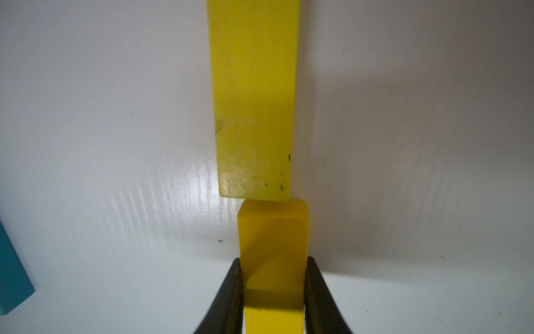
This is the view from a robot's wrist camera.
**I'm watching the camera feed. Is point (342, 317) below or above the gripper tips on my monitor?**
Below.

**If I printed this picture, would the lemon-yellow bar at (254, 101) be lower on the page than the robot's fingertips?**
No.

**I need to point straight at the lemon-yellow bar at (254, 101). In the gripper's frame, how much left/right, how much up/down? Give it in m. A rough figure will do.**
0.01 meters left; 0.08 meters up.

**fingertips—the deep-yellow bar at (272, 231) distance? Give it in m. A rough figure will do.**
0.03 meters.

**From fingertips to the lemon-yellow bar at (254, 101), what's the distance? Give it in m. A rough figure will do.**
0.08 meters.

